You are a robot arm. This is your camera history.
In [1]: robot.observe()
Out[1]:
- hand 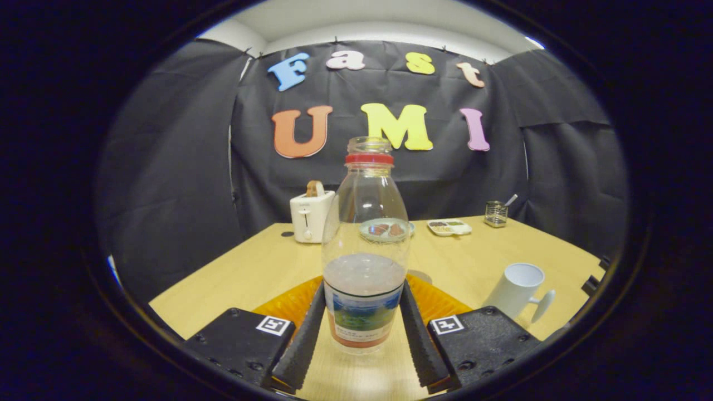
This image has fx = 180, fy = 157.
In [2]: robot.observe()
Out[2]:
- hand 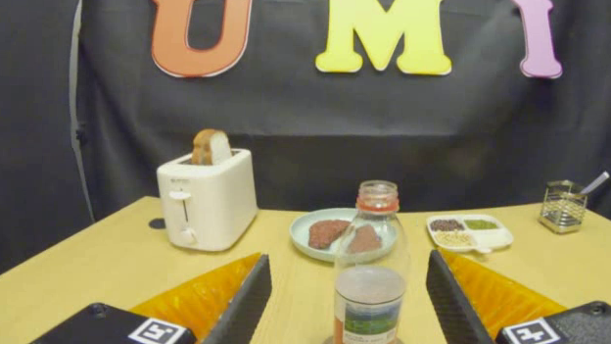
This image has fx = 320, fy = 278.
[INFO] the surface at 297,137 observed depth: 73.4 centimeters.
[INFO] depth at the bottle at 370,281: 20.9 centimeters.
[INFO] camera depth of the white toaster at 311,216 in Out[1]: 54.6 centimeters.
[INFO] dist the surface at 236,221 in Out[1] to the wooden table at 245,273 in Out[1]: 55.6 centimeters.
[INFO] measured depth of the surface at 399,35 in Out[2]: 68.6 centimeters.
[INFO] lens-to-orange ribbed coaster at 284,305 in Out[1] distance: 9.1 centimeters.
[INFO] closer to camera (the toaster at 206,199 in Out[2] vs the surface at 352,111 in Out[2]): The toaster at 206,199 in Out[2].
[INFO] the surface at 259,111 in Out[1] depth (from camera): 73.5 centimeters.
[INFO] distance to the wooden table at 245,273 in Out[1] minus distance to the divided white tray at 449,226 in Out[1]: -25.5 centimeters.
